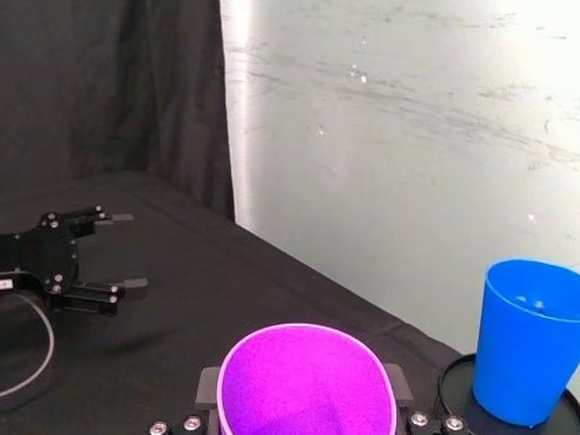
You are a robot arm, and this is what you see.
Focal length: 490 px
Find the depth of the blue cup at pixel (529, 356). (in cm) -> It's 25.5 cm away.
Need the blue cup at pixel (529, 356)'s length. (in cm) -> My estimate is 9.5 cm.
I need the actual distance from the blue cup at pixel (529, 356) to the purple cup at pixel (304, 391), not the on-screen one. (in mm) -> I'd say 152 mm.
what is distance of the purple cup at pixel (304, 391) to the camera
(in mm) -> It's roughly 169 mm from the lens.
